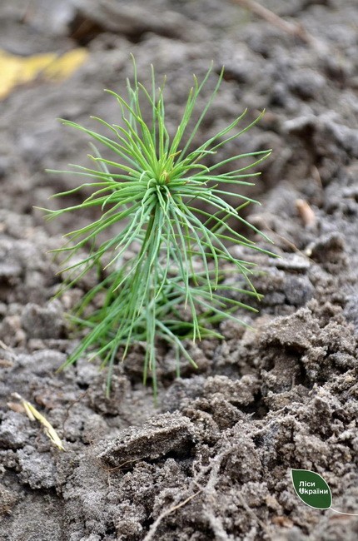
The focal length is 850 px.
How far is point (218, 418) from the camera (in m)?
0.27
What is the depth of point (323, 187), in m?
0.35
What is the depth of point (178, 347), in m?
0.30
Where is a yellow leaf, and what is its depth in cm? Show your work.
Pixel: (42, 420)
Endpoints: (15, 393), (64, 449)
Apparent size = √((64 − 15)² + (449 − 393)²) = 74 px
Physical size ≈ 2.5 cm
Depth = focal length × physical size ÷ apparent size = 850 × 2.5 ÷ 74 = 28.7 cm
